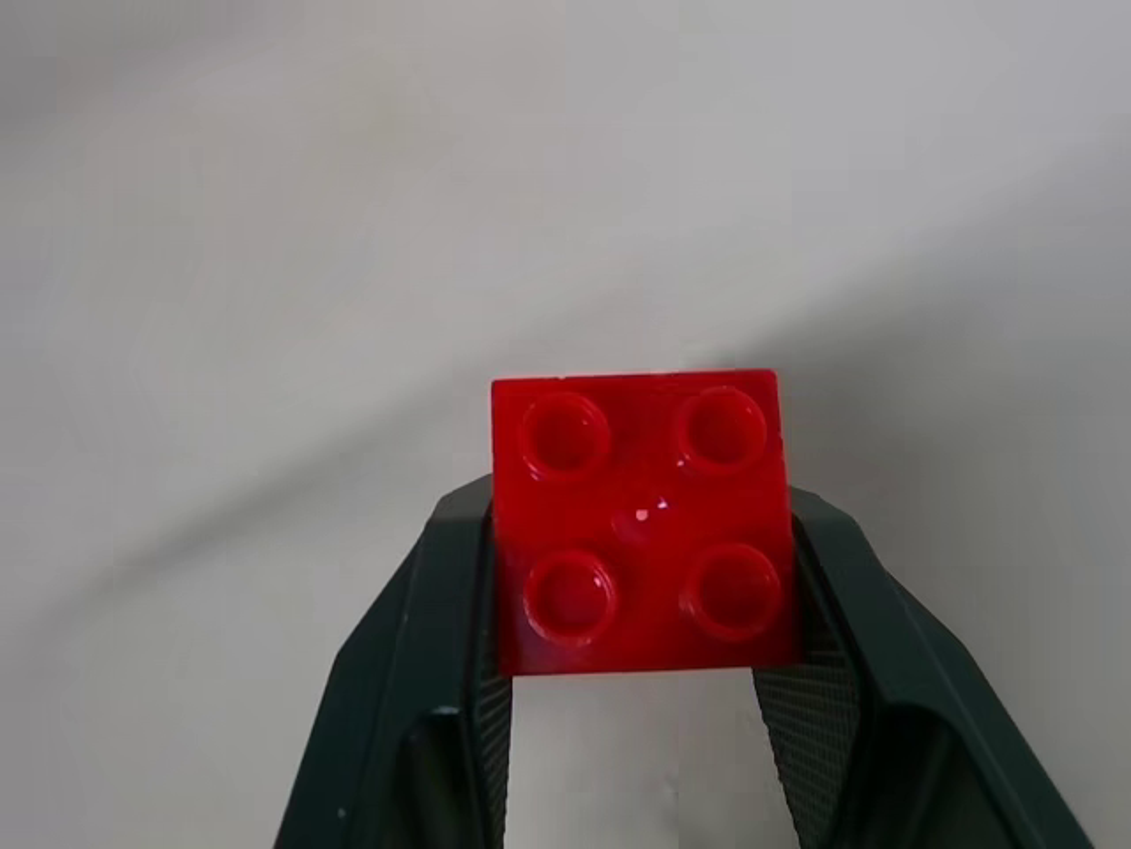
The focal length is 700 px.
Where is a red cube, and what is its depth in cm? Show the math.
Pixel: (642, 508)
Edges: (493, 528), (788, 516)
Span in the image = sqrt((788 - 493)^2 + (528 - 516)^2) = 295 px
Actual span ≈ 3.1 cm
Depth = focal length * actual span / span in the image = 700 * 3.1 / 295 = 7.4 cm
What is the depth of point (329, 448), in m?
0.132
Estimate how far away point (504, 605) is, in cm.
7.2
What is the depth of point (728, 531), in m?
0.071
